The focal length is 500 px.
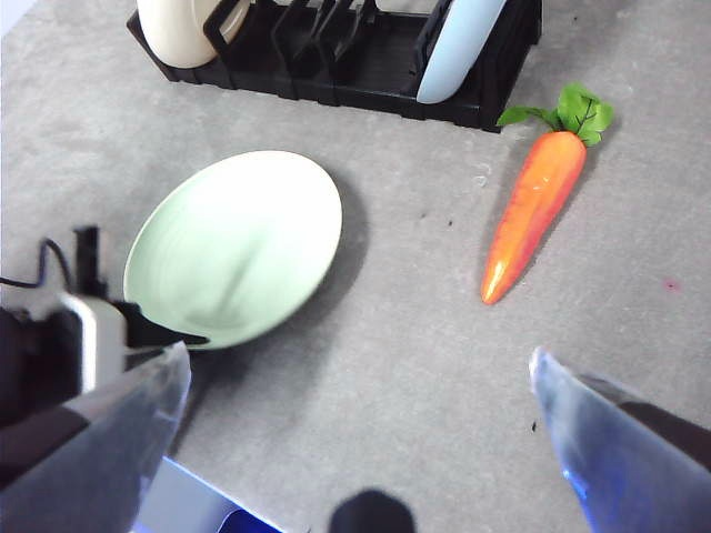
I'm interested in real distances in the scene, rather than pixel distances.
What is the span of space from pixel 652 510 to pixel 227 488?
327 mm

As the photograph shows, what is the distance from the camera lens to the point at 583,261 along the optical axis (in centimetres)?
36.0

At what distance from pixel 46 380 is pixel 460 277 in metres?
0.271

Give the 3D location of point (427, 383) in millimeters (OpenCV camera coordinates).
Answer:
(44, 84, 352)

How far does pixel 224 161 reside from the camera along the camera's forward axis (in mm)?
479

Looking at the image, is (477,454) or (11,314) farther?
(477,454)

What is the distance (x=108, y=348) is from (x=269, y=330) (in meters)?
0.153

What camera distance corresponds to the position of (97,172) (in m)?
0.549

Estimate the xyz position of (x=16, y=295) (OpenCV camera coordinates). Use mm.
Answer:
(-345, 31, 498)

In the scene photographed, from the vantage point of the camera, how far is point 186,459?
37.4 centimetres

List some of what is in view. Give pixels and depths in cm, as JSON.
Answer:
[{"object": "bench", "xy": [422, 368], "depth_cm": 35.8}, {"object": "plate rack", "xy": [367, 67], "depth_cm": 49.7}]

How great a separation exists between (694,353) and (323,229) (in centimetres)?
28.0

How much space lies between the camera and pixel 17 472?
0.072 m

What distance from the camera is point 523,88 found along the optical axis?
444mm

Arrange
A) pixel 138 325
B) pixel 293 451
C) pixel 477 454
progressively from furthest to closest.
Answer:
pixel 293 451 > pixel 477 454 > pixel 138 325

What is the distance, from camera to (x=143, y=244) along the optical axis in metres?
0.451

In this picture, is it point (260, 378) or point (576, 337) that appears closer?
point (576, 337)

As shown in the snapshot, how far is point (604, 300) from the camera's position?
344mm
